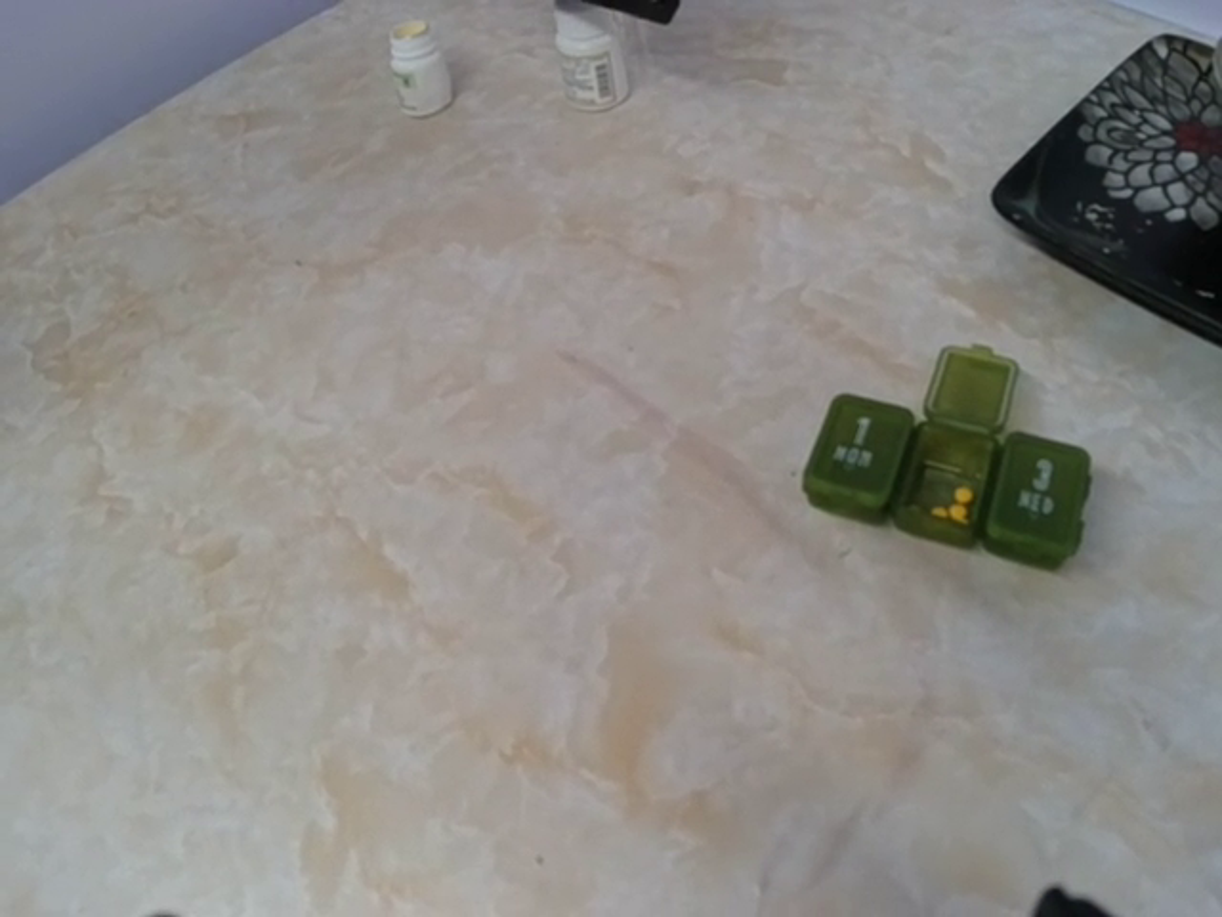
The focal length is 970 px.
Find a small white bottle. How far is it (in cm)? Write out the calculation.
Pixel: (417, 65)
Edge pixels: (395, 75), (443, 62)
Span in pixels = sqrt((443 - 395)**2 + (75 - 62)**2) = 50 px
True span ~ 2.7 cm
Depth = focal length * true span / span in pixels = 970 * 2.7 / 50 = 52.4 cm
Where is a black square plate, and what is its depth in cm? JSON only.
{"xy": [1117, 191], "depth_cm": 38.8}
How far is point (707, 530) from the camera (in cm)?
32.9
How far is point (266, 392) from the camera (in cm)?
40.9
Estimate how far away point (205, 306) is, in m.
0.46
